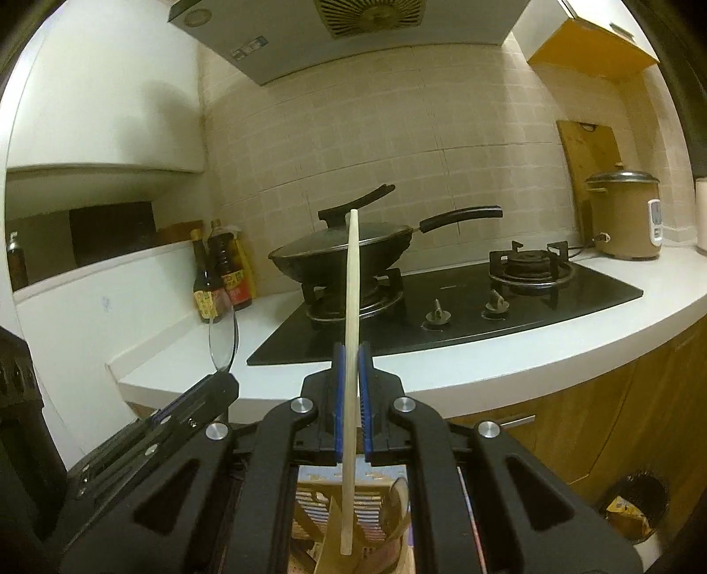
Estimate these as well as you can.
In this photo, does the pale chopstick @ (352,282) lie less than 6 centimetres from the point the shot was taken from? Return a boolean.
false
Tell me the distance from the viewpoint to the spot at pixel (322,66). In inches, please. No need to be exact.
Around 27 inches.
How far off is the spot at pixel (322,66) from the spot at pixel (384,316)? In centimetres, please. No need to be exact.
Somewhere around 84 centimetres.
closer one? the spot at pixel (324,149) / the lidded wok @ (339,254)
The lidded wok @ (339,254).
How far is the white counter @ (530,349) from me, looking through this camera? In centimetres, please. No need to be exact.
Its depth is about 28 centimetres.
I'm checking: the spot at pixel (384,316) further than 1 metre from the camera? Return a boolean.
false
